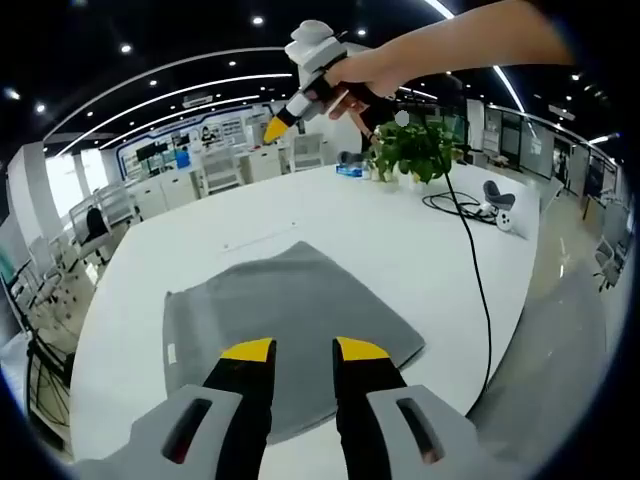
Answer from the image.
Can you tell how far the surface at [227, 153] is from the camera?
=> 2353mm
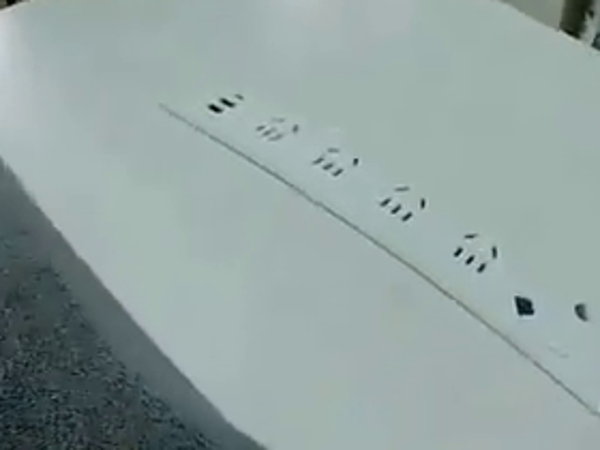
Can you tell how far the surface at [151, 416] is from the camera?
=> 125mm
